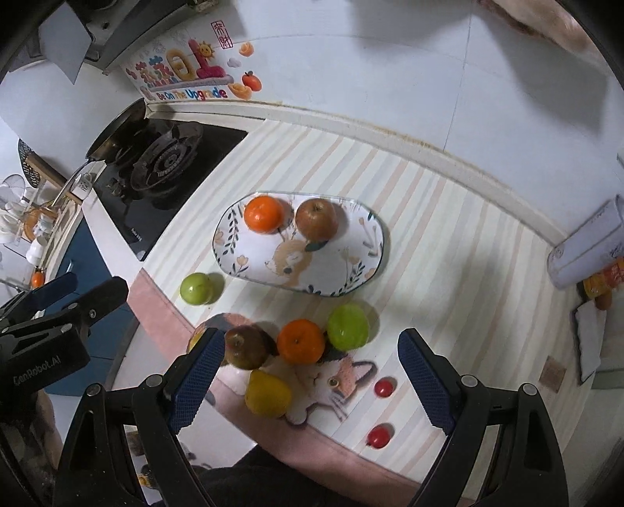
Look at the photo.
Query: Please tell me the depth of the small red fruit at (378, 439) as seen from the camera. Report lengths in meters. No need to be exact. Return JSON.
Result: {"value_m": 0.25}
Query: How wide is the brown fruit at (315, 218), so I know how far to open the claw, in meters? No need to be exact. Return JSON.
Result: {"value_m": 0.06}
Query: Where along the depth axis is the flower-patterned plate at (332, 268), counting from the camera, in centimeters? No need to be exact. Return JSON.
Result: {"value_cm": 36}
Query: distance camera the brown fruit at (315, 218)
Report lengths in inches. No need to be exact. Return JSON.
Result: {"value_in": 13}
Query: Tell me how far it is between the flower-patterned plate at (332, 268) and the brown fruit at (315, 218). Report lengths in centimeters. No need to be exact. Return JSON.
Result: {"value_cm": 8}
